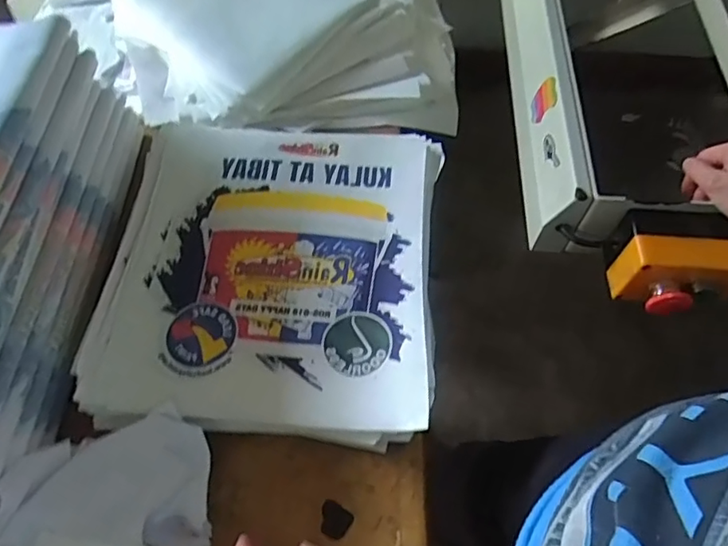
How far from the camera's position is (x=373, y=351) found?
601mm

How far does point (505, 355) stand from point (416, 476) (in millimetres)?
824

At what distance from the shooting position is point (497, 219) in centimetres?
141.4

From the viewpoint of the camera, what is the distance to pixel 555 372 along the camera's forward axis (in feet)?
4.36

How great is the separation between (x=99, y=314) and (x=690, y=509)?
56.3cm

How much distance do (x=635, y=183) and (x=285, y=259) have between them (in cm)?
138.8

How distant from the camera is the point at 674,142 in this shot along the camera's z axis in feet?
5.63

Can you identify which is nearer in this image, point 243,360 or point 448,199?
point 243,360

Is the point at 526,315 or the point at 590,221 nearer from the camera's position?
the point at 590,221

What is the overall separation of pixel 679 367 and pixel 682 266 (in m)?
0.96

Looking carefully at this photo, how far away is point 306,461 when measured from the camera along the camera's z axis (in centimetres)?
57.5

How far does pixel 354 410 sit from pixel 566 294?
951 millimetres

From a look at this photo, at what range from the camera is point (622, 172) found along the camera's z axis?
1.69 meters

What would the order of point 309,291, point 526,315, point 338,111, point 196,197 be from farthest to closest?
point 526,315 → point 338,111 → point 196,197 → point 309,291

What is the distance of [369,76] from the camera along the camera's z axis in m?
0.81

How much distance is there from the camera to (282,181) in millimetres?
720

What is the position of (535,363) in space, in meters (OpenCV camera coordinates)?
(0.402, 0.212, 1.334)

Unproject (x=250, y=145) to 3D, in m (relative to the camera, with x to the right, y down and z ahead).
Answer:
(-0.151, -0.170, 0.756)

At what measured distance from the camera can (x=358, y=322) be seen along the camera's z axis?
62.1cm

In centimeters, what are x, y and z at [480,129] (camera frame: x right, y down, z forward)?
(29.3, -36.2, 143.1)

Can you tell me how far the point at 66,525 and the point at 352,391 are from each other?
28.1cm

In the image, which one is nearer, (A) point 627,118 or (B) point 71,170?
(B) point 71,170

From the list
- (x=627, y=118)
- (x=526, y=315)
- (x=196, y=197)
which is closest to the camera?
(x=196, y=197)
